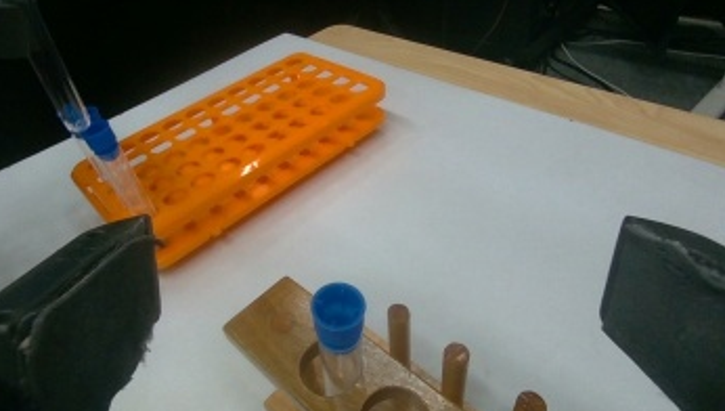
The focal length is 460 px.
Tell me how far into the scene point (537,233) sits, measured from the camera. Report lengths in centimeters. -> Around 31.5 cm.
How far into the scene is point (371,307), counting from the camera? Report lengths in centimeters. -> Point (371,307) sits about 28.3 cm away.
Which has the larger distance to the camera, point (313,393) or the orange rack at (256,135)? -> The orange rack at (256,135), it's more distant.
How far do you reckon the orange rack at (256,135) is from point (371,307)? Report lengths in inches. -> That's roughly 6.4 in.
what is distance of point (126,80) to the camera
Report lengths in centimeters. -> Somewhere near 101.9 cm.
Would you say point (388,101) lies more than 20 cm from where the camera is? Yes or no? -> yes
